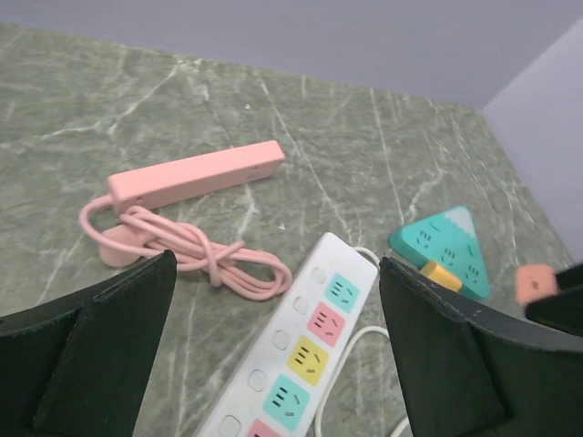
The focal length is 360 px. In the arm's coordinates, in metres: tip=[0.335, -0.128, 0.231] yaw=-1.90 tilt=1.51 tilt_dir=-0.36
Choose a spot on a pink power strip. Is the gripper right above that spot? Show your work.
Pink power strip: at (152, 187)
Going straight down, the gripper lands at: (184, 370)
Gap right in the picture ≈ -0.067 m
Gap up in the picture ≈ 0.149 m
Picture right, in the arm's axes = (cos(yaw), sin(yaw)) = (cos(-1.90), sin(-1.90)) = (-0.323, -0.946)
Picture up, in the arm's axes = (-sin(yaw), cos(yaw)) = (0.946, -0.323)
Move = gap right × picture right + gap up × picture up = -0.067 × (-0.323, -0.946) + 0.149 × (0.946, -0.323) = (0.163, 0.015) m
Target = tip + move = (0.335, -0.128) + (0.163, 0.015) = (0.498, -0.113) m
Distance to move = √(0.163² + 0.015²) = 0.164 m
Lined up (within 0.02 m)? 0.164 ≥ 0.02, so no
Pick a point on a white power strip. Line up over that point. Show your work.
White power strip: at (270, 398)
Going straight down, the gripper lands at: (184, 370)
Gap right in the picture ≈ 0.069 m
Gap up in the picture ≈ -0.021 m
Picture right, in the arm's axes = (cos(yaw), sin(yaw)) = (cos(-1.90), sin(-1.90)) = (-0.323, -0.946)
Picture up, in the arm's axes = (-sin(yaw), cos(yaw)) = (0.946, -0.323)
Move = gap right × picture right + gap up × picture up = 0.069 × (-0.323, -0.946) + (-0.021) × (0.946, -0.323) = (-0.042, -0.058) m
Target = tip + move = (0.335, -0.128) + (-0.042, -0.058) = (0.293, -0.186) m
Distance to move = √((-0.042)² + (-0.058)²) = 0.072 m
Lined up before moving (within 0.02 m)? 0.072 ≥ 0.02, so no
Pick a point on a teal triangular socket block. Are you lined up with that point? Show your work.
Teal triangular socket block: at (444, 237)
Going straight down, the gripper lands at: (184, 370)
Gap right in the picture ≈ 0.308 m
Gap up in the picture ≈ 0.195 m
Picture right, in the arm's axes = (cos(yaw), sin(yaw)) = (cos(-1.90), sin(-1.90)) = (-0.323, -0.946)
Picture up, in the arm's axes = (-sin(yaw), cos(yaw)) = (0.946, -0.323)
Move = gap right × picture right + gap up × picture up = 0.308 × (-0.323, -0.946) + 0.195 × (0.946, -0.323) = (0.085, -0.354) m
Target = tip + move = (0.335, -0.128) + (0.085, -0.354) = (0.420, -0.482) m
Distance to move = √(0.085² + (-0.354)²) = 0.364 m
Lined up (within 0.02 m)? 0.364 ≥ 0.02, so no
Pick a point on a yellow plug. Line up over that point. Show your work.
Yellow plug: at (432, 269)
Going straight down, the gripper lands at: (184, 370)
Gap right in the picture ≈ 0.275 m
Gap up in the picture ≈ 0.141 m
Picture right, in the arm's axes = (cos(yaw), sin(yaw)) = (cos(-1.90), sin(-1.90)) = (-0.323, -0.946)
Picture up, in the arm's axes = (-sin(yaw), cos(yaw)) = (0.946, -0.323)
Move = gap right × picture right + gap up × picture up = 0.275 × (-0.323, -0.946) + 0.141 × (0.946, -0.323) = (0.045, -0.306) m
Target = tip + move = (0.335, -0.128) + (0.045, -0.306) = (0.380, -0.434) m
Distance to move = √(0.045² + (-0.306)²) = 0.309 m
Lined up before moving (within 0.02 m)? 0.309 ≥ 0.02, so no
